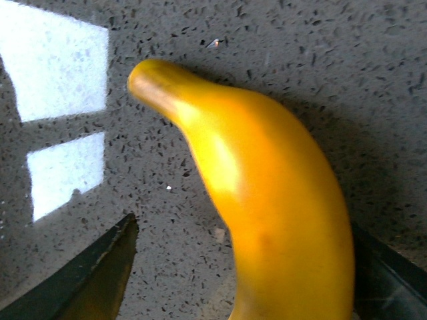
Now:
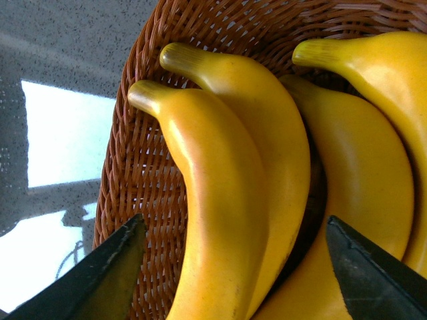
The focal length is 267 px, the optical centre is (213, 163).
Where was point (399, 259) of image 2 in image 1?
on the gripper
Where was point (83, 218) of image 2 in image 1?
out of view
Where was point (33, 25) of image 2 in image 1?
out of view
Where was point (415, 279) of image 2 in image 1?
on the gripper
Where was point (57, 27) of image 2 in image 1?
out of view
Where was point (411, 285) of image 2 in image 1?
on the gripper
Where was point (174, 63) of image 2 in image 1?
moved
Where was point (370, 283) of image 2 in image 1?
on the gripper
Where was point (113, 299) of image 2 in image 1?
on the gripper
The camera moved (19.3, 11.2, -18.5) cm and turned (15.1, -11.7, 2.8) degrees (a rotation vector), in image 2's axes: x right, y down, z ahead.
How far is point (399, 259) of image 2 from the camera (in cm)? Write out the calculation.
Same point in image 1: it moves with the camera, so can't triangulate
Estimated depth ≈ 11.9 cm
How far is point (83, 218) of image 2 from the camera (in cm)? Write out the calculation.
Same point in image 1: out of view, so can't triangulate
Estimated depth ≈ 27.3 cm
